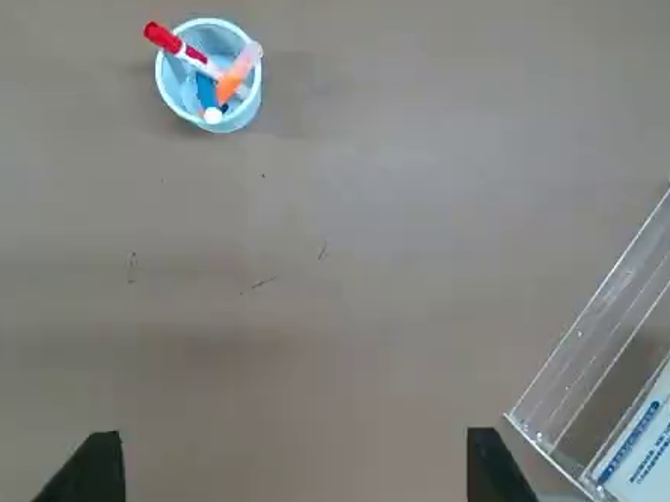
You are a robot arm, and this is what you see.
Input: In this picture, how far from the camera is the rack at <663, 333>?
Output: 63cm
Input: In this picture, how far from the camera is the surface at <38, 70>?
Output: 58cm
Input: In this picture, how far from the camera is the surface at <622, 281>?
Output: 63cm
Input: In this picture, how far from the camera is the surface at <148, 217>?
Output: 60cm
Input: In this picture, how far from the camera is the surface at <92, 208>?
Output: 59cm
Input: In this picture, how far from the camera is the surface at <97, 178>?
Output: 59cm
